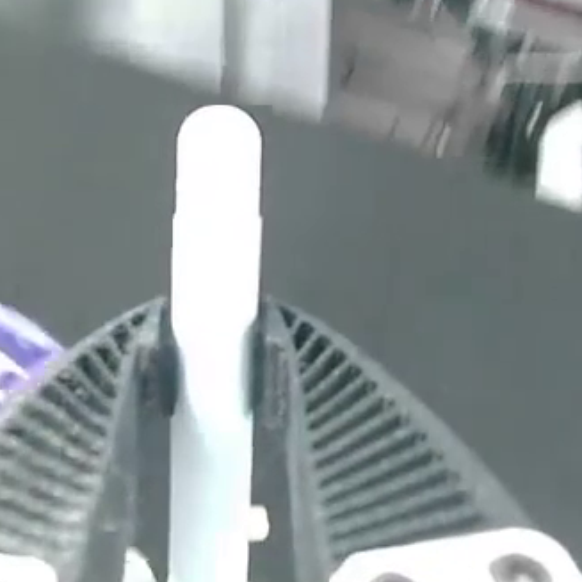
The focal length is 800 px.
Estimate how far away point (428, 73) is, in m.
1.395
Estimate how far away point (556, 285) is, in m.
0.428
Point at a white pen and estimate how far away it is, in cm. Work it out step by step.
Location: (216, 280)
Edge pixels: (176, 360), (250, 363)
Size in the image = √((250 - 176)² + (363 - 360)²) = 74 px
True size ≈ 1.1 cm
Distance = focal length · true size / size in the image = 800 · 1.1 / 74 = 11.9 cm
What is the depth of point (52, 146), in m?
0.440
